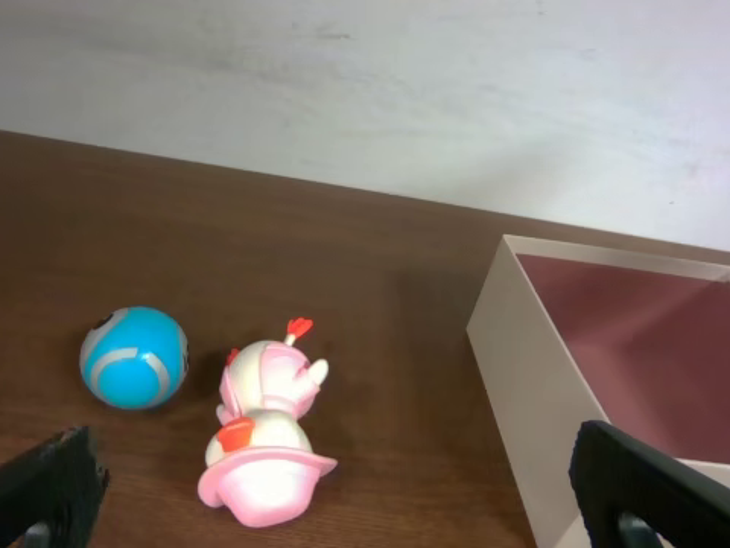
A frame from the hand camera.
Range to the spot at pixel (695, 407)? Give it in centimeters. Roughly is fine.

39 cm

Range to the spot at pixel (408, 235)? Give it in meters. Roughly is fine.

0.54 m

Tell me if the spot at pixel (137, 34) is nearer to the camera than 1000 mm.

Yes

